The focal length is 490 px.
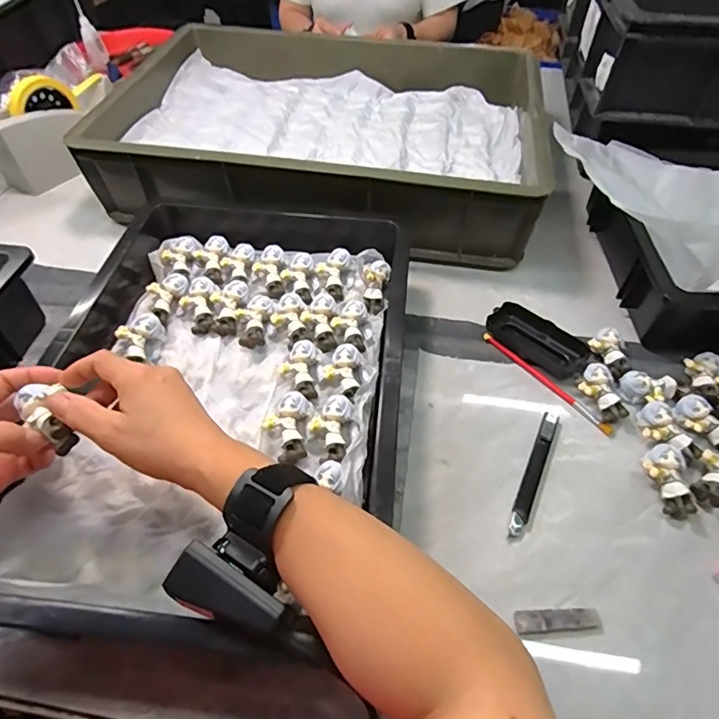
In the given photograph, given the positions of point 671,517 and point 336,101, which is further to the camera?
point 336,101

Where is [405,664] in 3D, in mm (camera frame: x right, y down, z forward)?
(22, 147, 236)

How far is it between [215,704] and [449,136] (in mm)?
682

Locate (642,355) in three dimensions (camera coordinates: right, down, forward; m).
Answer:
(0.303, -0.004, 0.522)

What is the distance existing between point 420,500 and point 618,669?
0.18m

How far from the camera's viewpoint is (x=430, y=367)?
51.0 centimetres

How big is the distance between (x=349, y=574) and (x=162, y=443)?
0.427 feet

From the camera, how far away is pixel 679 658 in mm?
351

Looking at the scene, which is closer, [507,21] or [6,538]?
[6,538]

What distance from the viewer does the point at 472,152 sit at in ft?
2.17

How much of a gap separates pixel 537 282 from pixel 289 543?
0.45 meters

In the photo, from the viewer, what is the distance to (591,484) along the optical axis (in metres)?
0.43

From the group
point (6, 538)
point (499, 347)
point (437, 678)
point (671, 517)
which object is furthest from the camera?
point (499, 347)

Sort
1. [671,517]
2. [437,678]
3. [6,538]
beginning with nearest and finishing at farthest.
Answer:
[437,678], [6,538], [671,517]

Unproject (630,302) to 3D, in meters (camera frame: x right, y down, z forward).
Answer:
(0.303, -0.064, 0.544)

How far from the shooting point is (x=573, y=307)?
567 millimetres

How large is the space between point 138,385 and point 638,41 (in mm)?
603

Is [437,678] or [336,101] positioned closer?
[437,678]

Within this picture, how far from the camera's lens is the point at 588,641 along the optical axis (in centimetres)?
35.6

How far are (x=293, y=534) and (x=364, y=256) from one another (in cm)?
33.9

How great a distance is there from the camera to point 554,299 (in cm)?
57.5

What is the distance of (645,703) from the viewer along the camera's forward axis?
1.089ft

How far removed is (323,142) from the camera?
668 millimetres
